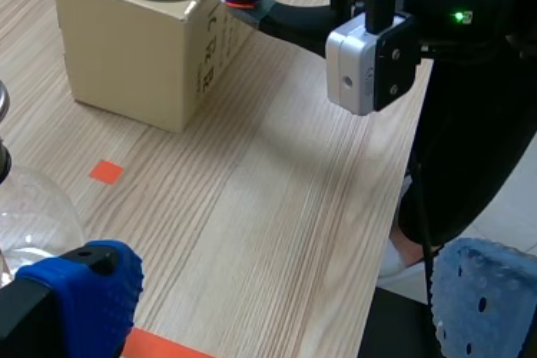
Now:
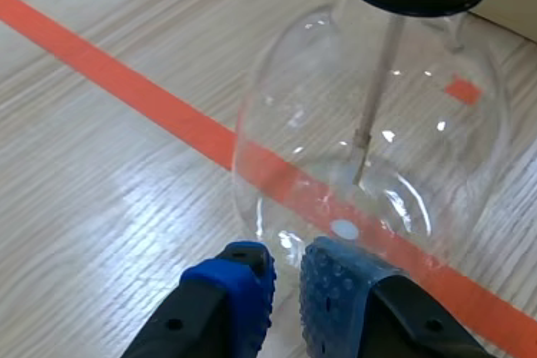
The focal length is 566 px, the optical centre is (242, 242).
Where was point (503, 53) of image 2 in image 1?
[132, 140]
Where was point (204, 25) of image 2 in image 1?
out of view
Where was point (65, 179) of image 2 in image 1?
out of view
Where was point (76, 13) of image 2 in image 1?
out of view
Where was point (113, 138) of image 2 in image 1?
out of view
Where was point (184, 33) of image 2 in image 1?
out of view
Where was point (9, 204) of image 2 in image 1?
out of view
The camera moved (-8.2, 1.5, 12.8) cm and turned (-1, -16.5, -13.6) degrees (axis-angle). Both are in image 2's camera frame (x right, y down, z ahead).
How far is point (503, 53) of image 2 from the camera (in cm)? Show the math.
Same point in image 1: (132, 140)
Lens distortion: small
Corrected for the turn = (132, 140) rotated by (1, 16.5, 13.6) degrees = (323, 127)
Disparity in x = 323 − 503 = -180 px
Pixels from centre = 323 − 242 = 81 px
Depth = (focal length × move right − pixels from centre × move ahead) ÷ disparity = (566 × (-8.2) − 81 × 12.8) ÷ (-180) = (-4641.2 − 1036.8) ÷ (-180) = -5678 ÷ (-180) = 31.5 cm
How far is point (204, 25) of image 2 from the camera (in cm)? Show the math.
Same point in image 1: out of view, so can't triangulate
Depth ≈ 32.6 cm
